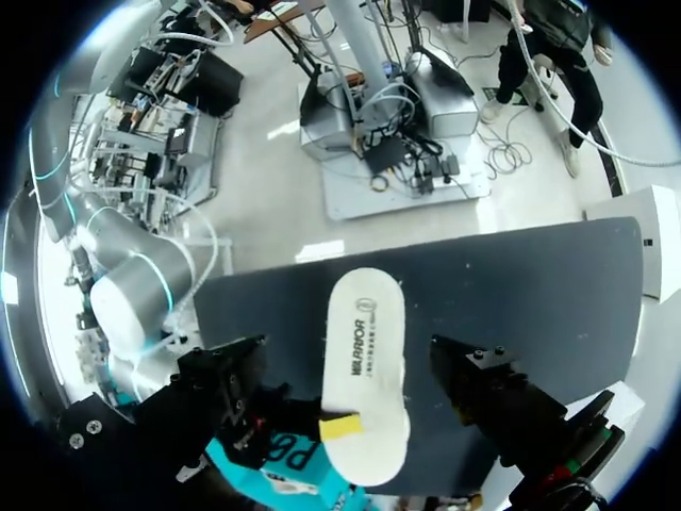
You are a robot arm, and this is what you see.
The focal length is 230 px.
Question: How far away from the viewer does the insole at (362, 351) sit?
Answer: 0.182 m

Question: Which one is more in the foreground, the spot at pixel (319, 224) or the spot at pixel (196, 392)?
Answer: the spot at pixel (196, 392)

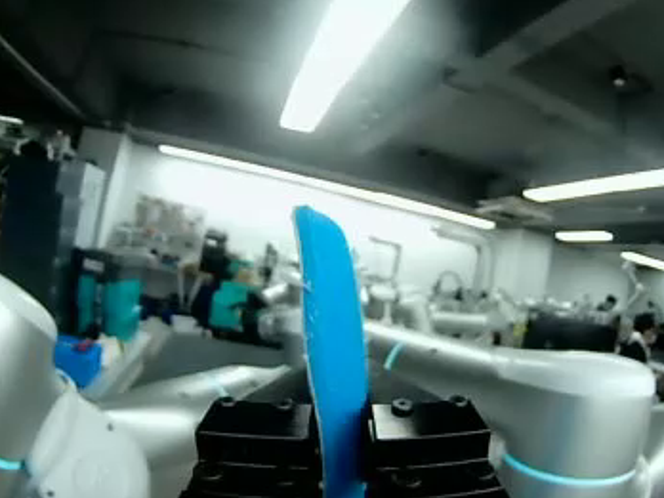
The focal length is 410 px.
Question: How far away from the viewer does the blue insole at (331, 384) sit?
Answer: 0.094 m

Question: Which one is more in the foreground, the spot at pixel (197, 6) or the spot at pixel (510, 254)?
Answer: the spot at pixel (197, 6)

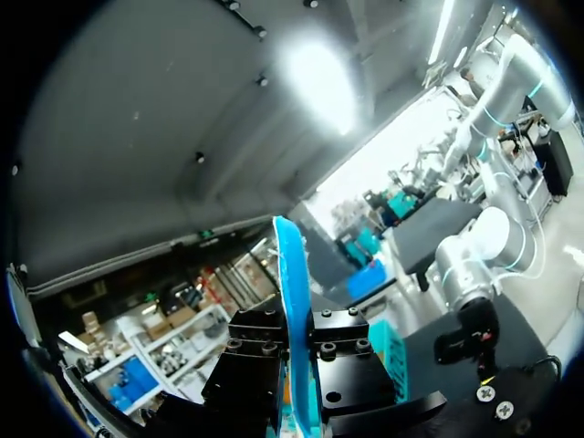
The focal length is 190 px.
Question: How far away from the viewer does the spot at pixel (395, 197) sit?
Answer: 2.960 m

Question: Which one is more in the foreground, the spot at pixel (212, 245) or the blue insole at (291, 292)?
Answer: the blue insole at (291, 292)

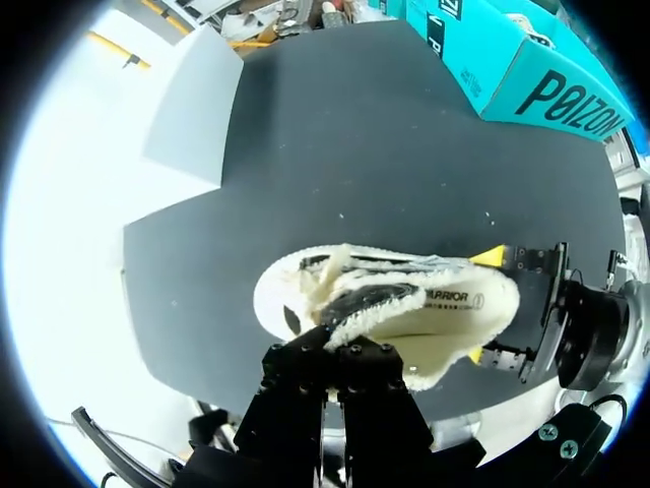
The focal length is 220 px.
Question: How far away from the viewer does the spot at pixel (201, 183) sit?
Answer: 0.240 m

